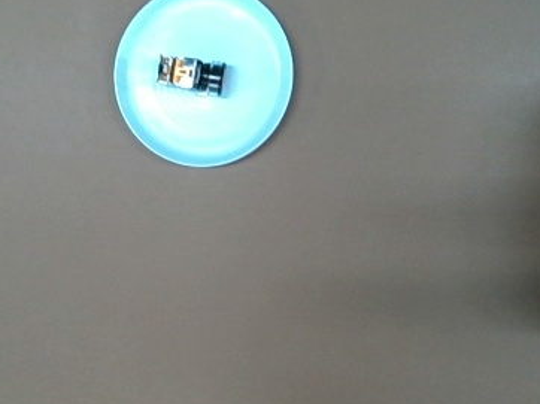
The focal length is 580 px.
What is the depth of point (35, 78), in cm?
63.4
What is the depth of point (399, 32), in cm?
57.7
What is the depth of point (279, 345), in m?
0.64
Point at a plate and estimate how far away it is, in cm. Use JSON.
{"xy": [206, 21], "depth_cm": 59.6}
